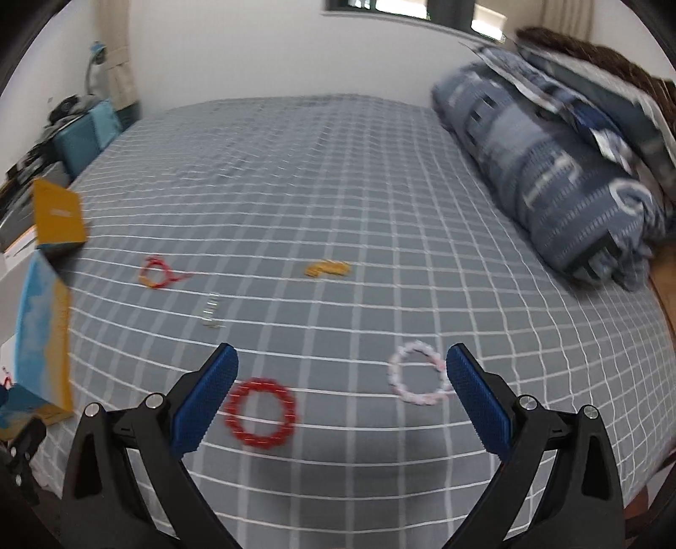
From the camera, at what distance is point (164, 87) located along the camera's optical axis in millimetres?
760

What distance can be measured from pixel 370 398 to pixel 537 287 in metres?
0.330

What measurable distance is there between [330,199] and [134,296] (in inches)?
15.11

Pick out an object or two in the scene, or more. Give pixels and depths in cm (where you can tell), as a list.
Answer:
- pale pink bracelet [418, 373]
- red bead bracelet [260, 412]
- folded blue bedding [549, 168]: 32.8 cm

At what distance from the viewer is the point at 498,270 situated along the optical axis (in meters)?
0.371

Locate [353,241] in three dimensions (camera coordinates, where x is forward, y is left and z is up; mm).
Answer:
(401, -13, 52)

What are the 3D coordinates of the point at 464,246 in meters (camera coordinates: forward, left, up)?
(0.411, -0.203, 0.049)

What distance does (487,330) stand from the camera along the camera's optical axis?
0.288 metres

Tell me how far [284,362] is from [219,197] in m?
0.385

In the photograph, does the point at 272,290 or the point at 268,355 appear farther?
the point at 272,290

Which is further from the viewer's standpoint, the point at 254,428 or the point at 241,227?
the point at 241,227

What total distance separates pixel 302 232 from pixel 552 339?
0.416 meters

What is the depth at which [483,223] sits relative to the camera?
18.60 inches

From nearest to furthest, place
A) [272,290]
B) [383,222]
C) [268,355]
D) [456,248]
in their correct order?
[268,355] → [272,290] → [456,248] → [383,222]

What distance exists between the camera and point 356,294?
328 millimetres

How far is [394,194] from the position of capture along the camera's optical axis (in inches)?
20.12

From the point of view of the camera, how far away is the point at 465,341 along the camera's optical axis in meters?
0.281

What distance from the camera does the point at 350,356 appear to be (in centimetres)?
27.0
